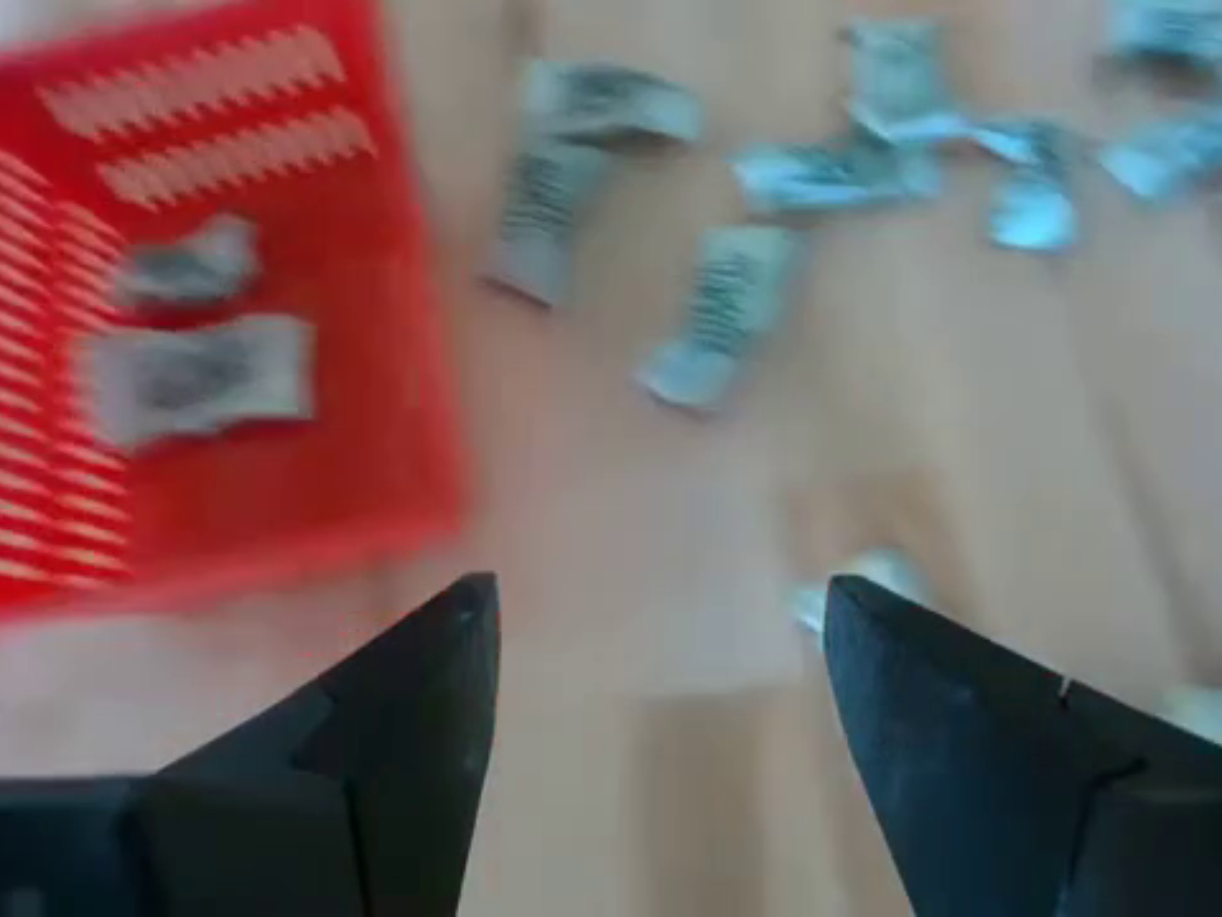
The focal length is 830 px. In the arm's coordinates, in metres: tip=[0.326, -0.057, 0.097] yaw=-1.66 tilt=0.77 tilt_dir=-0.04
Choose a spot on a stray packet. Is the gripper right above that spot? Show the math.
Stray packet: at (749, 253)
Going straight down, the gripper lands at: (655, 710)
Gap right in the picture ≈ 0.030 m
Gap up in the picture ≈ 0.119 m
Picture right, in the arm's axes = (cos(yaw), sin(yaw)) = (cos(-1.66), sin(-1.66)) = (-0.089, -0.996)
Picture up, in the arm's axes = (-sin(yaw), cos(yaw)) = (0.996, -0.089)
Move = gap right · picture right + gap up · picture up = 0.030 · (-0.089, -0.996) + 0.119 · (0.996, -0.089) = (0.116, -0.040) m
Target = tip + move = (0.326, -0.057) + (0.116, -0.040) = (0.442, -0.097) m
Distance to move = √(0.116² + (-0.040)²) = 0.123 m
Lined up (within 0.02 m)? 0.123 ≥ 0.02, so no
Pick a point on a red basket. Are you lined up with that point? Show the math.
Red basket: at (171, 118)
Going straight down, the gripper lands at: (655, 710)
Gap right in the picture ≈ -0.128 m
Gap up in the picture ≈ 0.154 m
Picture right, in the arm's axes = (cos(yaw), sin(yaw)) = (cos(-1.66), sin(-1.66)) = (-0.089, -0.996)
Picture up, in the arm's axes = (-sin(yaw), cos(yaw)) = (0.996, -0.089)
Move = gap right · picture right + gap up · picture up = -0.128 · (-0.089, -0.996) + 0.154 · (0.996, -0.089) = (0.165, 0.114) m
Target = tip + move = (0.326, -0.057) + (0.165, 0.114) = (0.491, 0.057) m
Distance to move = √(0.165² + 0.114²) = 0.201 m
Lined up (within 0.02 m)? 0.201 ≥ 0.02, so no
